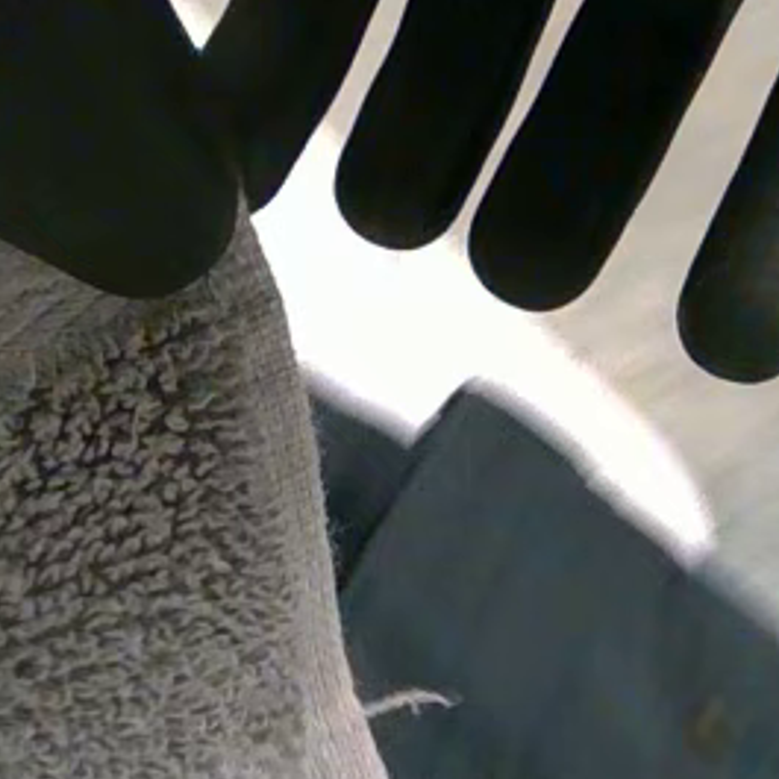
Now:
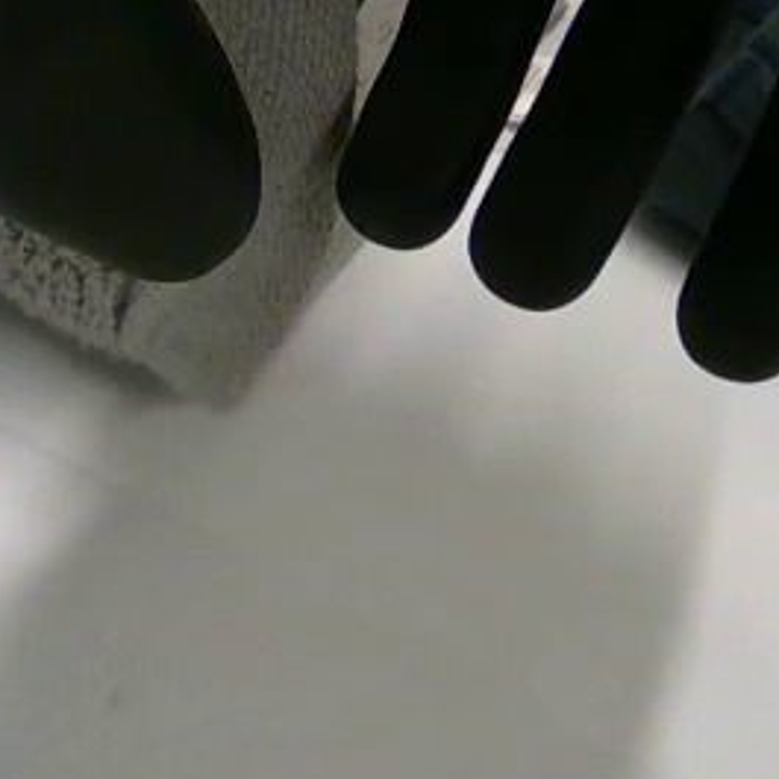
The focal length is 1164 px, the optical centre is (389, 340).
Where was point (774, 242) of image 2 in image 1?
moved
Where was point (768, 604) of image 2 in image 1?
out of view
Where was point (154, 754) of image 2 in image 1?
out of view
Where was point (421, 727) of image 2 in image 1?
out of view
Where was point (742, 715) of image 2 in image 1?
out of view
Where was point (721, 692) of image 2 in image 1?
out of view
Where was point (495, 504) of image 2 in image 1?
out of view
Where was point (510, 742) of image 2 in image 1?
out of view
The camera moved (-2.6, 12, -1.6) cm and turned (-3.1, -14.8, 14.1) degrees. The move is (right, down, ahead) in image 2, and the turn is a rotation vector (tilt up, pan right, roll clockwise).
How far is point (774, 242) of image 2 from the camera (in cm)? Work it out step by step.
In image 1: it moved, so can't triangulate
Depth ~ 12.0 cm
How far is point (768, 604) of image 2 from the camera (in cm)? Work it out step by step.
In image 1: out of view, so can't triangulate
Depth ~ 20.1 cm
